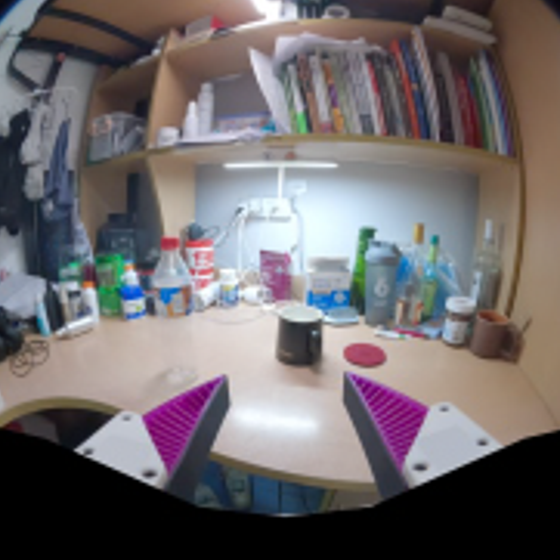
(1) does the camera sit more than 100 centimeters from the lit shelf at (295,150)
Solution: nope
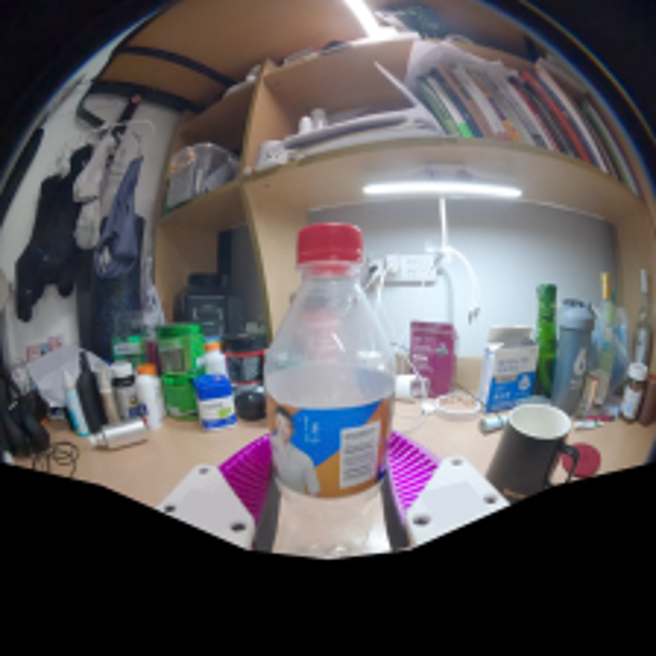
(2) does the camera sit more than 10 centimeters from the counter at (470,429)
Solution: yep
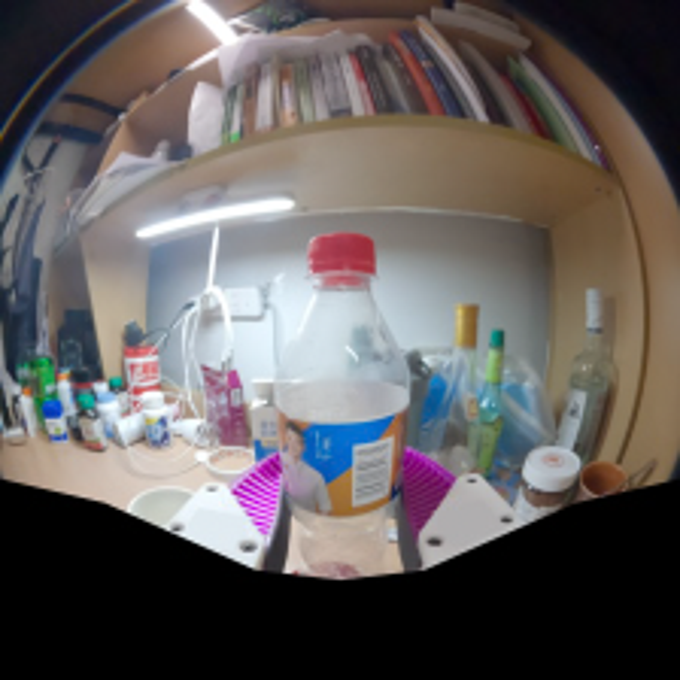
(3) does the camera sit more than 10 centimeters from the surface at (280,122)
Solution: yep
